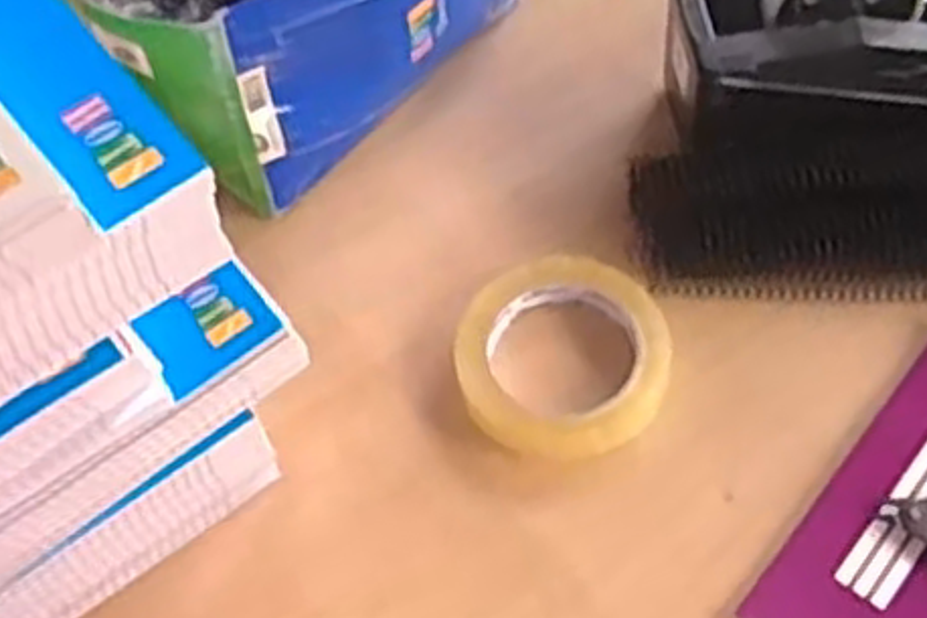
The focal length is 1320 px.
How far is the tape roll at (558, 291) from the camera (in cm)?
65.3
